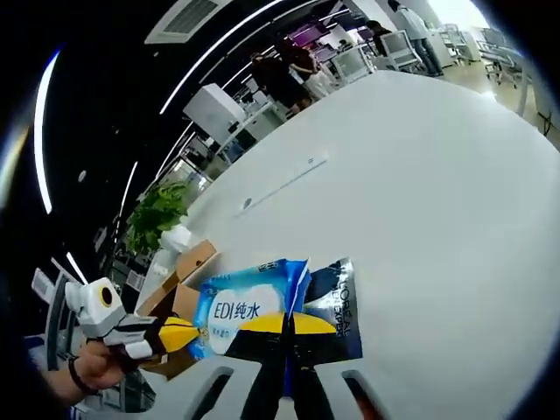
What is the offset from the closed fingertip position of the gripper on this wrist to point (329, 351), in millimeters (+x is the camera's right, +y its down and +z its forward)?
(6, -2, -63)

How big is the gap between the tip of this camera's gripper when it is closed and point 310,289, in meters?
0.09

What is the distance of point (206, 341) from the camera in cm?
15.7

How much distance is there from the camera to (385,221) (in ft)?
0.67

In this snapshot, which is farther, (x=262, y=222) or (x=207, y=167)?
(x=207, y=167)

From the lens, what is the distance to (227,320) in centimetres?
14.9

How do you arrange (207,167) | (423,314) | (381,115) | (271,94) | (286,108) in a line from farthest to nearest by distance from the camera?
(207,167)
(286,108)
(271,94)
(381,115)
(423,314)

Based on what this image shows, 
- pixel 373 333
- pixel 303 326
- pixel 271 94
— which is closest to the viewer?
pixel 303 326

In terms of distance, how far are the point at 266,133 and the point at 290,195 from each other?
296.5 centimetres

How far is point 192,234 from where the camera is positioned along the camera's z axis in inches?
30.29

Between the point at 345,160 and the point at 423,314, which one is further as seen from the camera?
the point at 345,160

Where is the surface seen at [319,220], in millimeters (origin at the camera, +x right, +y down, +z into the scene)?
(49, -9, 283)

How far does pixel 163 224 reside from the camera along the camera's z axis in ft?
1.99

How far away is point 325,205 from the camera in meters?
0.29

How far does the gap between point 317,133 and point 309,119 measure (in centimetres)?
20.2

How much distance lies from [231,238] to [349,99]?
2.012ft

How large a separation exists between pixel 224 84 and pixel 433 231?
6.73 m

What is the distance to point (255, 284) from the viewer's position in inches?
6.12

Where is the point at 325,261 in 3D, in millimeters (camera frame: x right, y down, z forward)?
(48, 45, 230)

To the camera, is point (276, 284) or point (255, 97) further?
point (255, 97)

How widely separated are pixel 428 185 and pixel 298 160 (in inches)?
13.31

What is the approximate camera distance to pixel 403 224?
0.600ft

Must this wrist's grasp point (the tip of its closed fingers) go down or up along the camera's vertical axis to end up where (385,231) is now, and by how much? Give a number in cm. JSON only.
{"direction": "up", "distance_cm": 4.9}

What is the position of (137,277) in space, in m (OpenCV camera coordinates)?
(-4.107, 1.425, 3.692)

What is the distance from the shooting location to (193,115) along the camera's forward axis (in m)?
4.23

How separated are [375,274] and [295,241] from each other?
0.14 metres

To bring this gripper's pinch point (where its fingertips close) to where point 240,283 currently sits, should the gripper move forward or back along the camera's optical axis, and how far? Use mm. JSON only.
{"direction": "forward", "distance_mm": 41}
